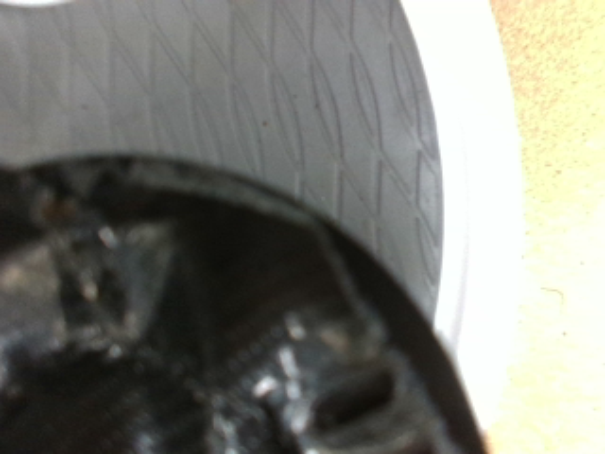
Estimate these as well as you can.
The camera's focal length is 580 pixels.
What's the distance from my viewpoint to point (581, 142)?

The camera is 0.331 meters from point (581, 142).

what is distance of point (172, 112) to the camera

Maybe 0.141 meters.

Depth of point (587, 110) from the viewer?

Maybe 0.331 meters.

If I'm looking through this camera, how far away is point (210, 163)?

It's roughly 0.142 meters from the lens.

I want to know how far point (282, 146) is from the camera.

Roughly 0.143 meters from the viewpoint.

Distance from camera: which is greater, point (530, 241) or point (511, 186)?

Point (530, 241) is deeper.

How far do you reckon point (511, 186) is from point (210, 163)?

Roughly 0.072 meters in a straight line.

